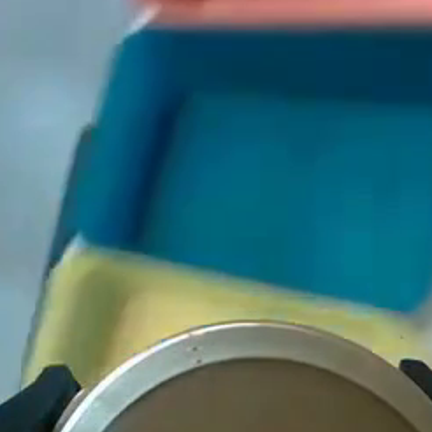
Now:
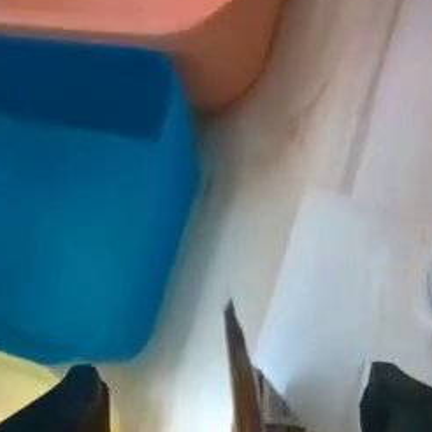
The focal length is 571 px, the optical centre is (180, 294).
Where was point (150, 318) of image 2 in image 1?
[428, 273]
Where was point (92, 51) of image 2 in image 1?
[388, 37]
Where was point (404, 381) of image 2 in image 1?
on the gripper
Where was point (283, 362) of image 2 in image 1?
out of view
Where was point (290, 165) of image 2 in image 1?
out of view
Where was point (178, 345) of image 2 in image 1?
out of view
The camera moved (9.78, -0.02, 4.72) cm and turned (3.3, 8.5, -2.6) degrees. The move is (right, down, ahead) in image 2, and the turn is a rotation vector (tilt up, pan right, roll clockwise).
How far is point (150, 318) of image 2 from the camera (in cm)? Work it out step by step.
In image 1: (428, 273)
Lens distortion: small
Without the rotation = (428, 273) rotated by (-3.3, -8.5, 2.6) degrees = (333, 315)
Parallax in x = 333 - 150 = 183 px
Pixels from centre = 333 - 180 = 153 px
Depth = (focal length · move right - pixels from centre · move ahead) / parallax = (571 · 9.78 - 153 · 4.72) / 183 = (5584.38 - 722.16) / 183 = 4862.22 / 183 = 26.6 cm
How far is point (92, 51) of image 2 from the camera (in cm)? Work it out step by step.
In image 1: (388, 37)
Lens distortion: small
Without the rotation = (388, 37) rotated by (-3.3, -8.5, 2.6) degrees = (303, 92)
Parallax in x = 303 - 92 = 211 px
Pixels from centre = 303 - 180 = 123 px
Depth = (focal length · move right - pixels from centre · move ahead) / parallax = (571 · 9.78 - 123 · 4.72) / 211 = (5584.38 - 580.56) / 211 = 5003.82 / 211 = 23.7 cm
